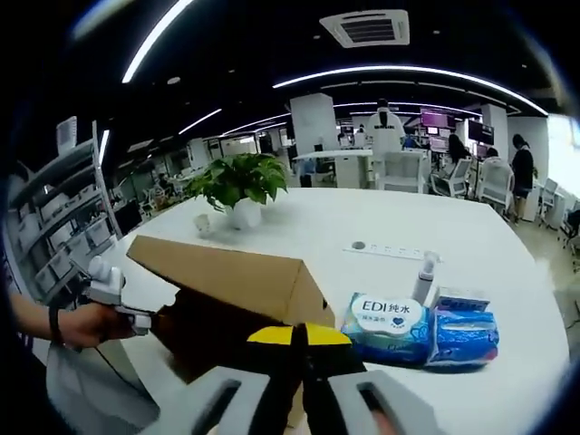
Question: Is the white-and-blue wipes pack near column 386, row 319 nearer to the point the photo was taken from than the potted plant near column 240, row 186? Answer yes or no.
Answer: yes

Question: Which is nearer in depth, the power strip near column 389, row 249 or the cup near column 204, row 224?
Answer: the power strip

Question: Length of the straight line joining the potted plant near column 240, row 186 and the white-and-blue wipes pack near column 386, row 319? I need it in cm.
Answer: Around 59.6 cm.

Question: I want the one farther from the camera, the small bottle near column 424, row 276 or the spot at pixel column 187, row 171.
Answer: the spot at pixel column 187, row 171

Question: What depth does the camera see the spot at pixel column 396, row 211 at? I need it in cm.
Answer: Close to 69.8 cm.

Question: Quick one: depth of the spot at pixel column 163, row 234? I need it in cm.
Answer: Around 87.9 cm.

